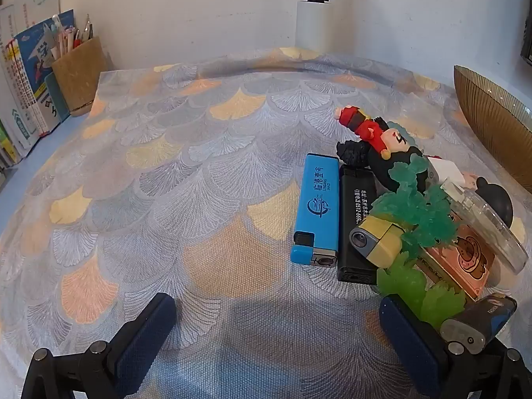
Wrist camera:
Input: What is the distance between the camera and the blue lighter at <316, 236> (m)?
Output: I'd estimate 0.123 m.
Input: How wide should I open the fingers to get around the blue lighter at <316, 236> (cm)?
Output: Something like 2.3 cm.
